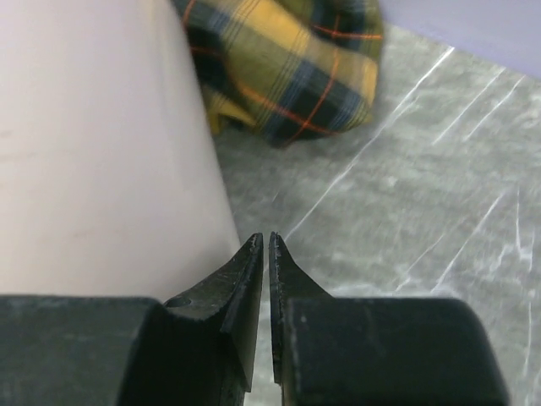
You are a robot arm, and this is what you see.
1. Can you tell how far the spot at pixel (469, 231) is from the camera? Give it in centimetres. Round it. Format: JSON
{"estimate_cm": 27}
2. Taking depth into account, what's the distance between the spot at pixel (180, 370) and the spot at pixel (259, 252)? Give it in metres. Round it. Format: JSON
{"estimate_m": 0.08}
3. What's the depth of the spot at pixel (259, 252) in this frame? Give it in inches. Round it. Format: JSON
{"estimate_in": 5}
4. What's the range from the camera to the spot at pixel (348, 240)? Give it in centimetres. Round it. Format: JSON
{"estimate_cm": 28}
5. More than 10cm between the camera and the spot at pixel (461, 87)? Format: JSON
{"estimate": true}
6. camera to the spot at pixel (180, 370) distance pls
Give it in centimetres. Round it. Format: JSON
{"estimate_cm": 4}
